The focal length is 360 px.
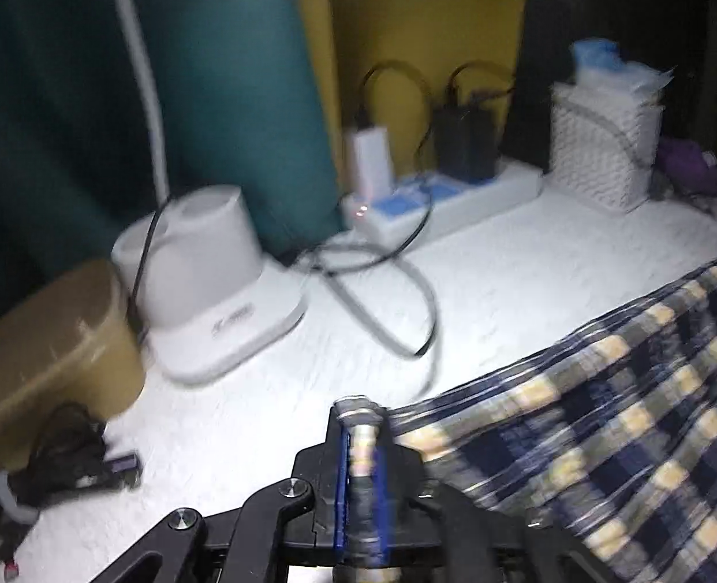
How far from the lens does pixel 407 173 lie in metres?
0.30

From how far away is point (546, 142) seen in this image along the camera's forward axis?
1.028 ft

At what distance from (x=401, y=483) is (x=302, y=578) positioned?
7.3 cm

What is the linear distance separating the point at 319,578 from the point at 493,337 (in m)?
0.15

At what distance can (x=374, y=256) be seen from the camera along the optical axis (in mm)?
263

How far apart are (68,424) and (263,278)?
16.1cm

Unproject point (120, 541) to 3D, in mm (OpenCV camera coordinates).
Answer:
(-117, 117, 110)

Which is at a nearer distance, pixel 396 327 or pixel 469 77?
pixel 396 327

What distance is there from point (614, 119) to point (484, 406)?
0.938 ft

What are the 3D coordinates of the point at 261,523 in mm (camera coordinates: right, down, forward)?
(-21, 49, 62)

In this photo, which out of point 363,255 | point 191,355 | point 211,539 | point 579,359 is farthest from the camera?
point 363,255

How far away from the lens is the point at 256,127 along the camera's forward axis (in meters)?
0.20

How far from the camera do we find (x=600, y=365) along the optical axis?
5.92 inches

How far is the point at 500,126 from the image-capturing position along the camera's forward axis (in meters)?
0.31

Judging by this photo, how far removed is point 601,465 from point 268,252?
0.26m

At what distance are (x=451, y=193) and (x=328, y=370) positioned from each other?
0.585ft

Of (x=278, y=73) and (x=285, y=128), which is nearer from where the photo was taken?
(x=278, y=73)

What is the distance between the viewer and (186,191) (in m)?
0.22

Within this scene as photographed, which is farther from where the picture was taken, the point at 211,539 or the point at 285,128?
the point at 285,128

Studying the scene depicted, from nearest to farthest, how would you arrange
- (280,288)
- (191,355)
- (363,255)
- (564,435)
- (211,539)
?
1. (211,539)
2. (564,435)
3. (191,355)
4. (280,288)
5. (363,255)

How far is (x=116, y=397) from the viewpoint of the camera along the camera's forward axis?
16.7 centimetres

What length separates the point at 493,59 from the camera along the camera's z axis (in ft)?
0.83

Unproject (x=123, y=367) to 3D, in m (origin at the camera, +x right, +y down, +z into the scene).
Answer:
(-0.137, 0.040, 0.170)
